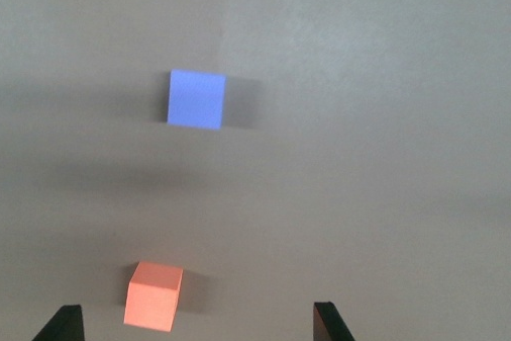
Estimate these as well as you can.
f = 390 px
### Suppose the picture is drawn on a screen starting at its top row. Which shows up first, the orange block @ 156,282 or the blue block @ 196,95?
the blue block

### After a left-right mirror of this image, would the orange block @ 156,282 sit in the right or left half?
right

